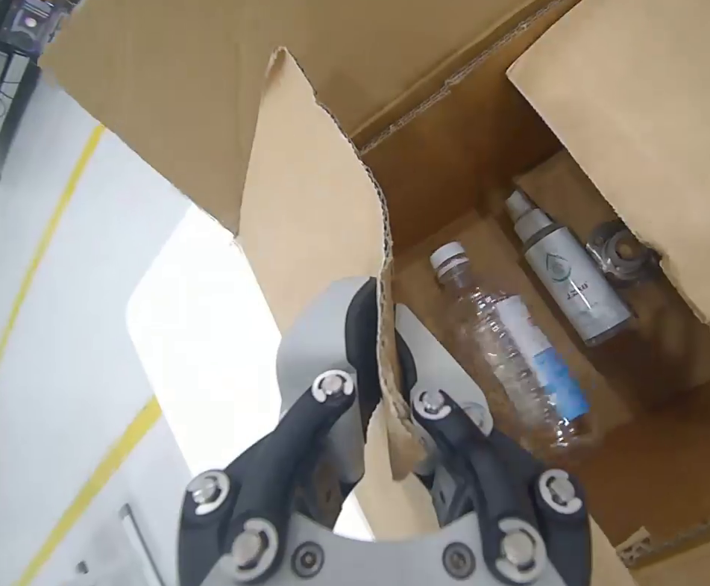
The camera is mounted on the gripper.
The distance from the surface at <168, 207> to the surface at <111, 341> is 0.75m.
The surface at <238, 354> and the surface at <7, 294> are 3.06m apart.
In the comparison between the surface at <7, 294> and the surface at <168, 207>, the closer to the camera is the surface at <168, 207>.
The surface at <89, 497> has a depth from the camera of 1.91m.
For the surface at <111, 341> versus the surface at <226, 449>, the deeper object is the surface at <111, 341>.
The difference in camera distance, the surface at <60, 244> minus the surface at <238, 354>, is 1.65m.
